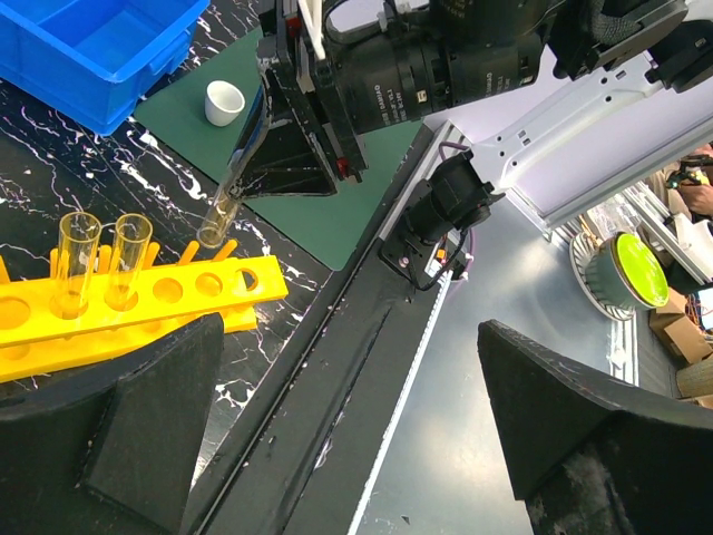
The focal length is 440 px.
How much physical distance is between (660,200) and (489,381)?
1.423 meters

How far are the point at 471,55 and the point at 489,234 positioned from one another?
0.576 m

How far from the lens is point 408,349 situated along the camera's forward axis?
0.546 meters

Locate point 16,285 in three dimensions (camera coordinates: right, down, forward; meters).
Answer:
(-0.217, 0.009, 0.273)

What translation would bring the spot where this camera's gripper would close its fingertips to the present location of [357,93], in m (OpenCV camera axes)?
(0.001, -0.115, 0.083)

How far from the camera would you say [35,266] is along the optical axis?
0.365 m

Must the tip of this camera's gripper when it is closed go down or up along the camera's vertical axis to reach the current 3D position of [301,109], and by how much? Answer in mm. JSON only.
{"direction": "up", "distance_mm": 103}

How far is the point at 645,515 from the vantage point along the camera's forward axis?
69 mm

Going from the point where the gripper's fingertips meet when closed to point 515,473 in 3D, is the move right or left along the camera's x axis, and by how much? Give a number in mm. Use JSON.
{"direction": "right", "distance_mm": 44}

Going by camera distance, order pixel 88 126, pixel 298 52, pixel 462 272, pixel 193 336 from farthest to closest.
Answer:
pixel 462 272 > pixel 88 126 > pixel 298 52 > pixel 193 336

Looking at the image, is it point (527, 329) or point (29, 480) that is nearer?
point (29, 480)

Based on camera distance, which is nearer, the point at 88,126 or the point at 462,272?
the point at 88,126

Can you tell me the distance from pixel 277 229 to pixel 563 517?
46.2 centimetres

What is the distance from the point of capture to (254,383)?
42.5 centimetres

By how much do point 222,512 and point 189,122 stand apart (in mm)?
418

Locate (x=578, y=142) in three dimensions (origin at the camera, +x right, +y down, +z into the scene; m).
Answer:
(0.403, -0.236, 0.786)

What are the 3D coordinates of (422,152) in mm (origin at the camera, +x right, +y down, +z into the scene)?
(115, -212, 770)

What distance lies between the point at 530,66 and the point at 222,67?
1.574 ft

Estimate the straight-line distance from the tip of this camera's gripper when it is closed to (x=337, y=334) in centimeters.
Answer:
35.6

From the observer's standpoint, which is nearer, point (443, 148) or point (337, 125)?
point (337, 125)

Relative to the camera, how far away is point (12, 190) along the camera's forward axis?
0.380 meters

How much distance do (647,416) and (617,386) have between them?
0.89 inches

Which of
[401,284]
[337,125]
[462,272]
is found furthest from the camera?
[462,272]

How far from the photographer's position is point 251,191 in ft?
0.966

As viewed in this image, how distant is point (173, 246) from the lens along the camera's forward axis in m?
0.440

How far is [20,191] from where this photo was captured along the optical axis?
0.383m

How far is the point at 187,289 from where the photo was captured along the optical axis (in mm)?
334
